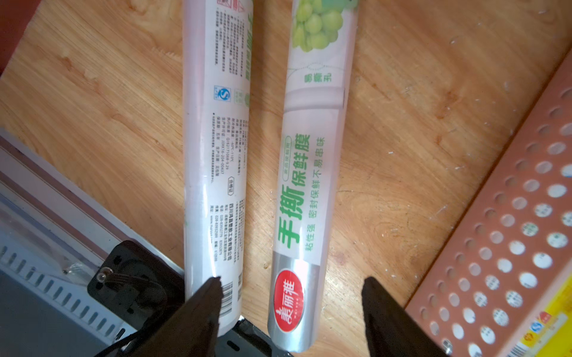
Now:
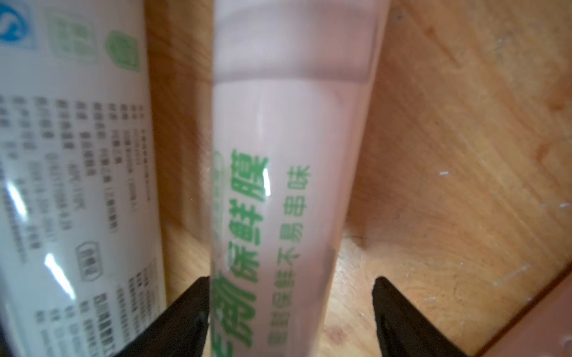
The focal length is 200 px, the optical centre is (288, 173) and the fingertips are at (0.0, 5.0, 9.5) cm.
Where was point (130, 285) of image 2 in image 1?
[239, 204]
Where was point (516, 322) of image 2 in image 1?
[446, 243]
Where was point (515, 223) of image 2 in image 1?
[433, 179]
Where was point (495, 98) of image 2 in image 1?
[410, 113]
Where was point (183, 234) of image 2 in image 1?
[251, 192]
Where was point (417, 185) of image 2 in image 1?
[377, 159]
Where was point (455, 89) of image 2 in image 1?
[389, 110]
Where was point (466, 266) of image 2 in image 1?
[411, 207]
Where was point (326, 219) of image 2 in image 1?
[330, 159]
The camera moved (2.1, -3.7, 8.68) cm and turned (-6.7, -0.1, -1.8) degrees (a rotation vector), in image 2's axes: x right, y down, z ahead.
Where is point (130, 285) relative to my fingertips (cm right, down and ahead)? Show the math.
Match in image 1: (239, 204)
Lens distortion: small
Without the rotation = (239, 204) rotated by (6.7, 0.1, 1.8) degrees = (239, 179)
Parallax in x = 239 - 130 = 109 px
Pixels from centre = 239 - 288 = -49 px
Depth = (focal length * move right - pixels from centre * move ahead) / parallax = (200 * 2.1 - (-49) * 8.68) / 109 = (420 - (-425.32)) / 109 = 845.32 / 109 = 7.8 cm
Right of the camera ≈ -6.1 cm
Down from the camera ≈ 4.1 cm
Offset = (right, down, depth) - fingertips = (-6.1, 4.1, 7.8) - (0.0, 5.0, 9.5) = (-6.1, -0.9, -1.7) cm
Between the fingers? no
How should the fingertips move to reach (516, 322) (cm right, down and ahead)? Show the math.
Match in image 1: (446, 243)
Lens distortion: small
Without the rotation = (446, 243) rotated by (6.7, 0.1, 1.8) degrees = (439, 222)
Parallax in y = 222 - 322 = -100 px
Pixels from centre = 222 - 173 = 49 px
Depth = (focal length * move down - pixels from centre * move ahead) / parallax = (200 * (-3.7) - 49 * 8.68) / (-100) = (-740 - 425.32) / (-100) = -1165.32 / (-100) = 11.7 cm
Right of the camera ≈ 13.4 cm
Down from the camera ≈ 8.3 cm
Offset = (right, down, depth) - fingertips = (13.4, 8.3, 11.7) - (0.0, 5.0, 9.5) = (13.4, 3.3, 2.2) cm
Between the fingers? no
